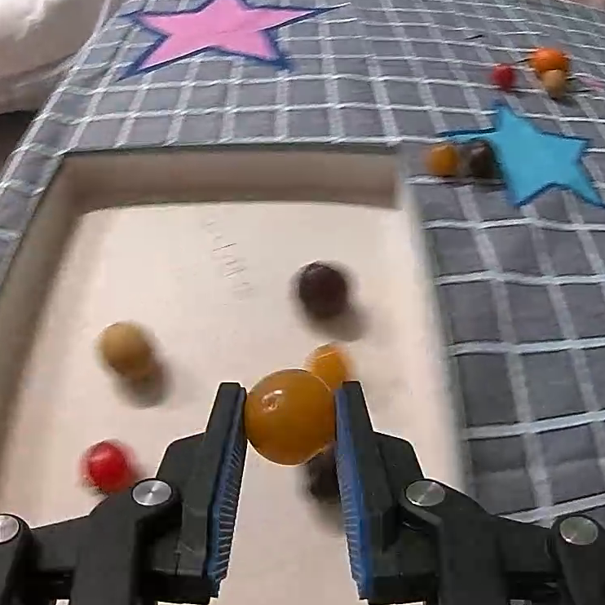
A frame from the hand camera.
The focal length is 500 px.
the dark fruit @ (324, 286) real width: 2.5 centimeters
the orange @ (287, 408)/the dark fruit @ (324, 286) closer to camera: the orange
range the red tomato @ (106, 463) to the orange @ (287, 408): 10.9 centimeters
